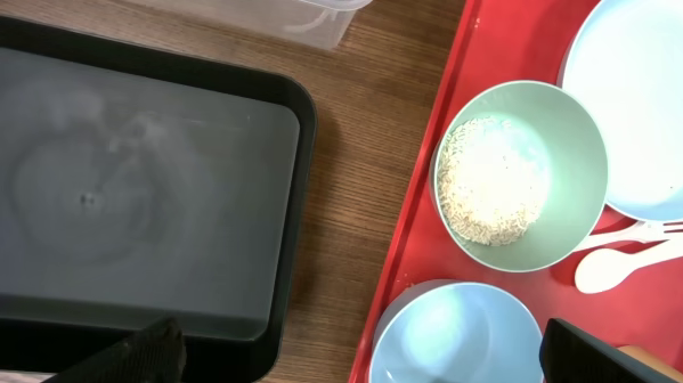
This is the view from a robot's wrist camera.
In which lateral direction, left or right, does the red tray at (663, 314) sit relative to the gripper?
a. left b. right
b
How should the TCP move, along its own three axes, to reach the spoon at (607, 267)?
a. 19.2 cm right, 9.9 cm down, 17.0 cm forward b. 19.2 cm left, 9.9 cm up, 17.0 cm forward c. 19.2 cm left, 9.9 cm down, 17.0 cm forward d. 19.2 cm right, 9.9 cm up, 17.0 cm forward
a
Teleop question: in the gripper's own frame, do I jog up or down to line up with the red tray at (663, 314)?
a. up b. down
b
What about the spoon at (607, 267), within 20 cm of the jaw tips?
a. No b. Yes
a
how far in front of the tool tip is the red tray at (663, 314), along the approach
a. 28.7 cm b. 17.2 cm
b
